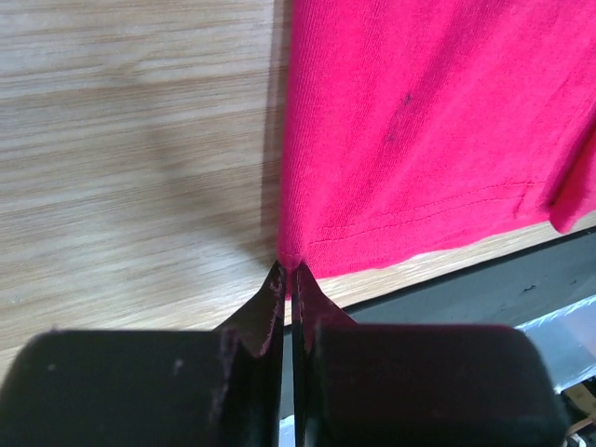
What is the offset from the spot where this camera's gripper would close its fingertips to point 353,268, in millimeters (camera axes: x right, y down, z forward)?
(27, 1, 12)

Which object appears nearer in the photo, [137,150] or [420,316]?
[137,150]

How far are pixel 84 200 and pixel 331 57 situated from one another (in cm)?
7.8

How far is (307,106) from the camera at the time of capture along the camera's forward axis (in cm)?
10.3

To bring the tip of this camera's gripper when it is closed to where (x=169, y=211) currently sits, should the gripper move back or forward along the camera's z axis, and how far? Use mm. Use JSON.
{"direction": "back", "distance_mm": 37}

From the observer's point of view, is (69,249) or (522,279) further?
(522,279)

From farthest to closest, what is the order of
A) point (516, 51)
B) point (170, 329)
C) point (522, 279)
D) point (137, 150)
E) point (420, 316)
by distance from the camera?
1. point (522, 279)
2. point (420, 316)
3. point (170, 329)
4. point (516, 51)
5. point (137, 150)

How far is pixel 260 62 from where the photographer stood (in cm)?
9.2

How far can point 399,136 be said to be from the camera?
4.86 inches

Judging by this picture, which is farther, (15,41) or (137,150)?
(137,150)

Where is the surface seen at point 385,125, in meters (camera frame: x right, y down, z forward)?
(0.028, -0.033, 0.119)

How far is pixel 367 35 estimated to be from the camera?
9.7 cm

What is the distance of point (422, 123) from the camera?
122mm

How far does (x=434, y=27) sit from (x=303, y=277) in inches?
3.37

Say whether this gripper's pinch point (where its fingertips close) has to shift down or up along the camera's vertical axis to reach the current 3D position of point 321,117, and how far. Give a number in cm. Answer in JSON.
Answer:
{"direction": "up", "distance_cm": 5.0}

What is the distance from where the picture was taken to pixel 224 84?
93 mm

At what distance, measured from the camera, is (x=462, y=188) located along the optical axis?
0.15m

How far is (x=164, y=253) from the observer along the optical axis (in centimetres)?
12.3

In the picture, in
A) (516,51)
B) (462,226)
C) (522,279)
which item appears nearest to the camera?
(516,51)

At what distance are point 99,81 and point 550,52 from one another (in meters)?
0.14

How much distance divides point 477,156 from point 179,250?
0.12 m

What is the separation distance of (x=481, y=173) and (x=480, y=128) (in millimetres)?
24

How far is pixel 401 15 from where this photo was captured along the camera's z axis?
97mm

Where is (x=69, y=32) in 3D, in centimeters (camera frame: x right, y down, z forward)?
(-4.7, -4.0, 7.4)

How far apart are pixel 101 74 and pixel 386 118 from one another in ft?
0.27

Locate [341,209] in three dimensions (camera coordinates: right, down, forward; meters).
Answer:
(0.016, -0.006, 0.136)

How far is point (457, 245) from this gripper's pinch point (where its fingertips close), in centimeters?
8.9
